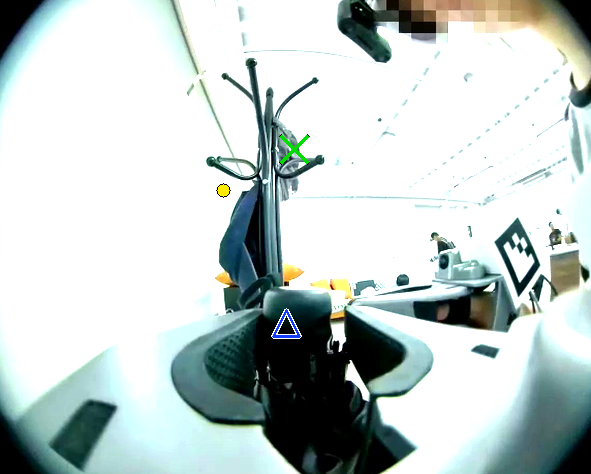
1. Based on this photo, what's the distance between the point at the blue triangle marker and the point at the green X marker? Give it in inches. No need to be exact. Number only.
18
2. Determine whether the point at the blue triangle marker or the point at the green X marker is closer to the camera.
point at the blue triangle marker
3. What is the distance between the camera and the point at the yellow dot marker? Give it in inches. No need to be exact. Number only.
58
